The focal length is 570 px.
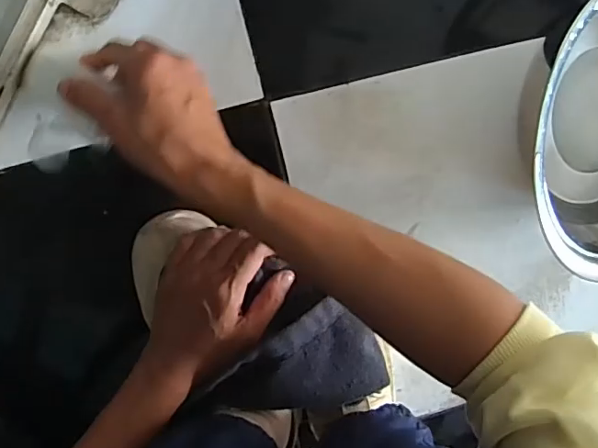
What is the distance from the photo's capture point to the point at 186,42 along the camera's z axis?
410 mm

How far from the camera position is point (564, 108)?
491 mm

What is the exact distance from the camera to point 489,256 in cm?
54.2

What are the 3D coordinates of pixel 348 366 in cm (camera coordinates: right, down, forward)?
(4.1, 10.8, 42.5)

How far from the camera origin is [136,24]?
0.398 m

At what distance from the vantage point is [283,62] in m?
0.435

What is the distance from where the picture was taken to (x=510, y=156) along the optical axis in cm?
50.2

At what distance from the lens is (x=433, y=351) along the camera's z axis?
0.312m

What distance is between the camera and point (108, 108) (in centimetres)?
32.9

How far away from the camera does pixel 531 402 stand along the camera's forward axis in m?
0.261
